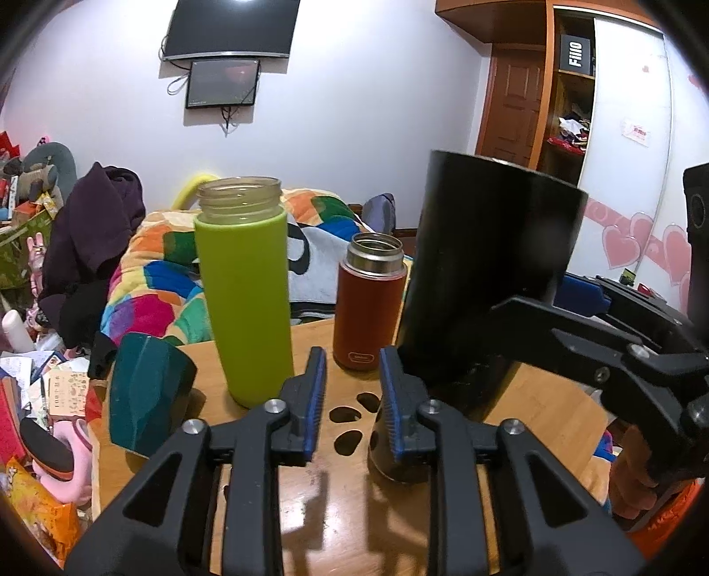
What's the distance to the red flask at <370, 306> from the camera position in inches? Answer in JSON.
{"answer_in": 9.1}
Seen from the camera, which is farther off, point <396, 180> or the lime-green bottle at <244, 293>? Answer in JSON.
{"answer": "point <396, 180>"}
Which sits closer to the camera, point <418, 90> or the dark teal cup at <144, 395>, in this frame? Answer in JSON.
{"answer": "dark teal cup at <144, 395>"}
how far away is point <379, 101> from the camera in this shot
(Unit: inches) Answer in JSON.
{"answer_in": 62.4}
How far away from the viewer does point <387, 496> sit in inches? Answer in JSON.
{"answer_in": 6.1}
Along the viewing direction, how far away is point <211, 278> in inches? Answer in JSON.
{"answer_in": 5.9}
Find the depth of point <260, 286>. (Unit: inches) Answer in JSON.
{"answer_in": 6.4}
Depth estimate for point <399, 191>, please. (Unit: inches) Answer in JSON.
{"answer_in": 82.8}
